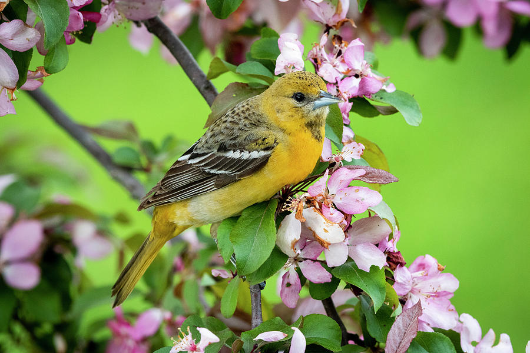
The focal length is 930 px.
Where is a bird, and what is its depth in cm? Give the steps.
Location: (235, 165)
Endpoints: (112, 290), (325, 87)
Span in the image = sqrt((325 - 112)**2 + (290 - 87)**2) = 294 px
Real span ~ 17.9 cm
Depth = focal length * real span / span in the image = 930 * 17.9 / 294 = 56.6 cm
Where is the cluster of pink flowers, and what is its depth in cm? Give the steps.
Location: (329, 230)
Endpoints: (280, 293), (364, 170)
Span in the image = sqrt((364 - 280)**2 + (293 - 170)**2) = 149 px
Real span ~ 7.6 cm
Depth = focal length * real span / span in the image = 930 * 7.6 / 149 = 47.4 cm
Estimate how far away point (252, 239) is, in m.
0.467
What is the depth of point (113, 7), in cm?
54.6
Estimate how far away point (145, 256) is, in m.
0.582
